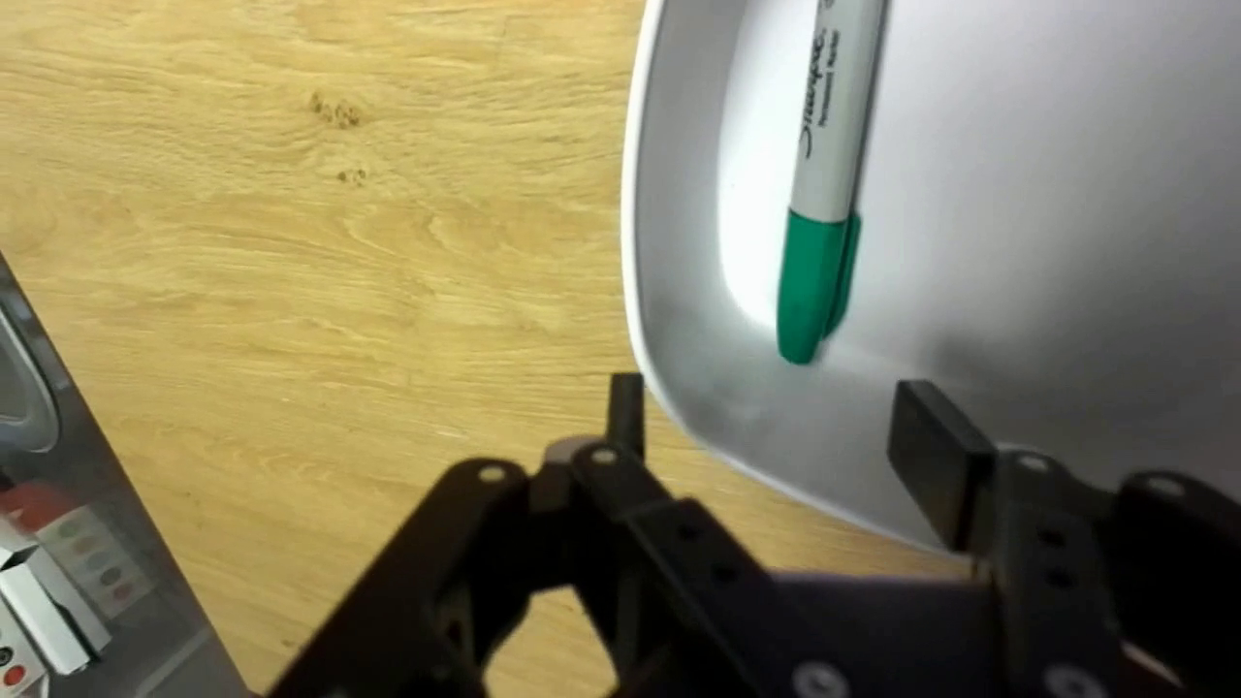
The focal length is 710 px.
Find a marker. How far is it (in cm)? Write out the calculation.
Position in the image: (823, 175)
Edges: (793, 175), (857, 184)
Size in pixels = √((857 - 793)² + (184 - 175)²) = 65 px
Actual size ≈ 1.9 cm
Depth = focal length · actual size / size in pixels = 710 · 1.9 / 65 = 20.8 cm
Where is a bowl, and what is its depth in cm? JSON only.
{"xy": [668, 243], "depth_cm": 20.5}
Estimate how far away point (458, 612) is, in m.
0.091
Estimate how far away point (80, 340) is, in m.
0.475
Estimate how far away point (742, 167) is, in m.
0.222
